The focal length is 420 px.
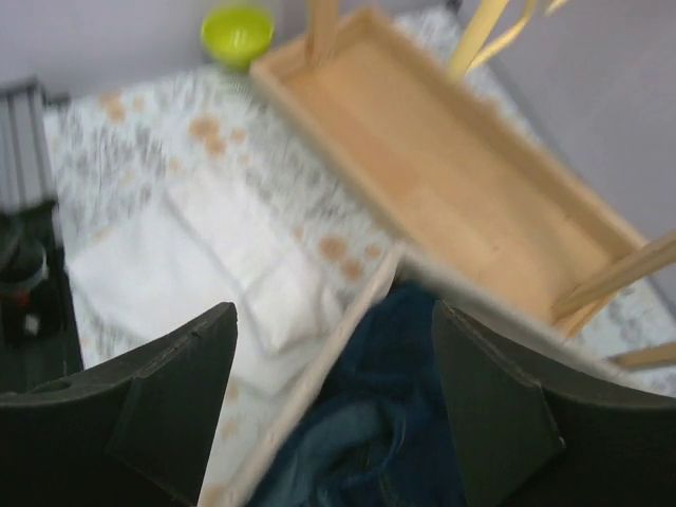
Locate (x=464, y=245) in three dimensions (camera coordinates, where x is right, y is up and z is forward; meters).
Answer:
(0.172, 0.017, 0.566)

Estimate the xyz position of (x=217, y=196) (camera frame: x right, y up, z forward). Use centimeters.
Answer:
(-17.2, 8.7, 58.8)

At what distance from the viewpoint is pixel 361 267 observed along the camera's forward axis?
0.554 meters

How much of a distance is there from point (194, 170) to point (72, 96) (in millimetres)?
267

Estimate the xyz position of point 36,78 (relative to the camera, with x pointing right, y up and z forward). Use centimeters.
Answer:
(-47.6, 28.3, 64.7)

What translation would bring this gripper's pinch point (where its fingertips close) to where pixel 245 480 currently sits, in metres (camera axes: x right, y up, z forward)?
(-0.065, -0.140, 0.145)

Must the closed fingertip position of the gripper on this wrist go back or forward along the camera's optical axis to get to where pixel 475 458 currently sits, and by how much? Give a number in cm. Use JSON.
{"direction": "back", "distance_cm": 4.5}

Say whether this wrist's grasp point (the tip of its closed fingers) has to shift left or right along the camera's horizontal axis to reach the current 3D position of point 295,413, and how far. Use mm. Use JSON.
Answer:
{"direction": "left", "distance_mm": 31}

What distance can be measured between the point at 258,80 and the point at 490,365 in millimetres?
617

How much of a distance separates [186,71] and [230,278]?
1.267 ft

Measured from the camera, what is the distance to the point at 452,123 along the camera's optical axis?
64.5 cm

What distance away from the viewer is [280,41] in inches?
29.32

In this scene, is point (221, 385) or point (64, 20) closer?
point (221, 385)

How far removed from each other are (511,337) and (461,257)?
0.644 ft

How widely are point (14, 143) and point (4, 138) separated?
17 mm

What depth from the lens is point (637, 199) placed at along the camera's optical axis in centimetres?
57.3

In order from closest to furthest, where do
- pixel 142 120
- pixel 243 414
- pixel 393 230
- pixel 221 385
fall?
pixel 221 385 < pixel 243 414 < pixel 393 230 < pixel 142 120

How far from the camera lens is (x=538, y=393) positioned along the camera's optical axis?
7.2 centimetres

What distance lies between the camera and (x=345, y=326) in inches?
13.33

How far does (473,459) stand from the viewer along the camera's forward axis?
106mm

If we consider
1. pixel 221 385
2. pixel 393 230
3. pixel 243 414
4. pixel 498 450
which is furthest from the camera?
pixel 393 230

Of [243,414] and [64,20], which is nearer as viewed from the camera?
[243,414]

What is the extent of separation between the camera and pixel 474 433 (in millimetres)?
104

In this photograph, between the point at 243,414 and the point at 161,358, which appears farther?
the point at 243,414

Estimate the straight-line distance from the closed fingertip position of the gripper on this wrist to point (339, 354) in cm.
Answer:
20.6

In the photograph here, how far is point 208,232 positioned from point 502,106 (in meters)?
0.508

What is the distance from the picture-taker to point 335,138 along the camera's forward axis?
24.72 inches
